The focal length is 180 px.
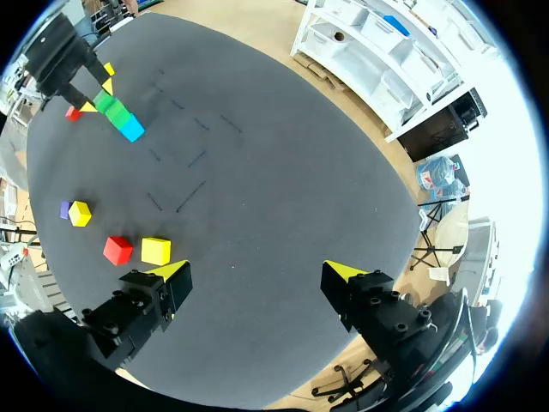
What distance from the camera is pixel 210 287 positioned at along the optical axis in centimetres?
21.7

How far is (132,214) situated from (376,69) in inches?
74.16

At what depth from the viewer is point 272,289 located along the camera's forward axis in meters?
0.229

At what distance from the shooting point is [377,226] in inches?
10.46

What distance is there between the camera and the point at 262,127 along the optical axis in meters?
0.261

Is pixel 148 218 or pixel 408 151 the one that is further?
pixel 408 151

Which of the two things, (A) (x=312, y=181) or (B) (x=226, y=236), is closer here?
(B) (x=226, y=236)

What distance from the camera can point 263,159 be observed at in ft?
0.832

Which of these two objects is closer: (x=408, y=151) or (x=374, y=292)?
(x=374, y=292)

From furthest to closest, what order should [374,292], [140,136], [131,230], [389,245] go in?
[389,245]
[140,136]
[131,230]
[374,292]

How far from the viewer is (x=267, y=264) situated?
0.765 feet

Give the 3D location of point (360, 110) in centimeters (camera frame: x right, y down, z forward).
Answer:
(78.0, -72.7, 117.9)

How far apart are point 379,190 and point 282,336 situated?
0.963 feet

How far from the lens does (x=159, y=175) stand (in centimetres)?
22.9

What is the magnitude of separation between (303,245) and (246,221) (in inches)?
3.33

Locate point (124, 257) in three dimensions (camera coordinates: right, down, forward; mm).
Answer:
(-191, 78, 187)

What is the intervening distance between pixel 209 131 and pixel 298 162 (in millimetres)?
141

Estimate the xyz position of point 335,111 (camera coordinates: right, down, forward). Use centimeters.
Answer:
(13.2, -16.5, 28.6)

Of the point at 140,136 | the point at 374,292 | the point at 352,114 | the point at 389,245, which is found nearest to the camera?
the point at 374,292

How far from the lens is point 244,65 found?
10.95 inches

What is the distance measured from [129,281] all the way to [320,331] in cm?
28.7

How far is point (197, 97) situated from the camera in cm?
25.5

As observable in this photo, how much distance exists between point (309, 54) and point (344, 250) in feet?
4.971
